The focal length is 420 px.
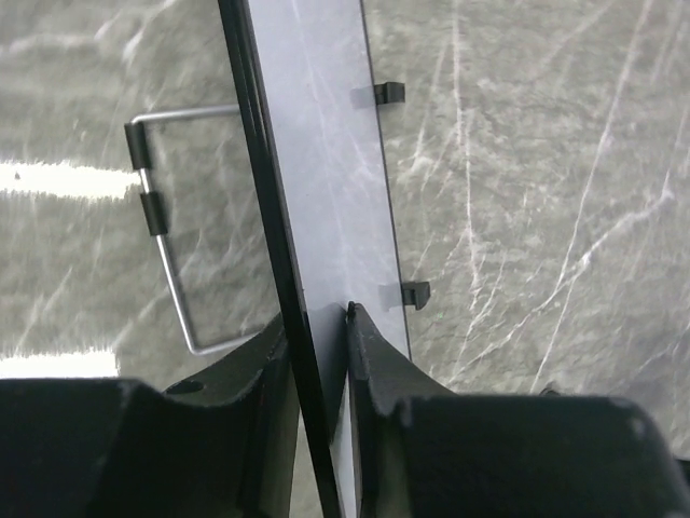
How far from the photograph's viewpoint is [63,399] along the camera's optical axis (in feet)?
0.109

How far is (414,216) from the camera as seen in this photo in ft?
1.099

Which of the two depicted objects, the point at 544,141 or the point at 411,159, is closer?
the point at 411,159

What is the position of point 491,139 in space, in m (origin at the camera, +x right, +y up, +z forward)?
(0.124, 0.103, 0.354)

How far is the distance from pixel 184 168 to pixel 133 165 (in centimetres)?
2.9

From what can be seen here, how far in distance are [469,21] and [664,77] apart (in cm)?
25.4

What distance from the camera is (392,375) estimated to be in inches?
3.29

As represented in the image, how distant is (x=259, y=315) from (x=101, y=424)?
10.57 inches

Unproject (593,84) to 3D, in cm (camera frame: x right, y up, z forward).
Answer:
(23.5, 16.7, 39.3)

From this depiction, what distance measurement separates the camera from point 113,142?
0.806 ft

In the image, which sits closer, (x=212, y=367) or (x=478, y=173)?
(x=212, y=367)

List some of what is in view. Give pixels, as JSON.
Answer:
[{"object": "board", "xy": [325, 162]}]

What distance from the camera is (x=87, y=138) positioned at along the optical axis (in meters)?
0.240

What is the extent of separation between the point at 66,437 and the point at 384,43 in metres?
0.325

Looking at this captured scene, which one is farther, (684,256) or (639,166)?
(684,256)

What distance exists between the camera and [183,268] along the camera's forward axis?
272mm

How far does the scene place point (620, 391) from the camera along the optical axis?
48.0 centimetres

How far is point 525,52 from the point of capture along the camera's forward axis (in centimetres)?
35.6
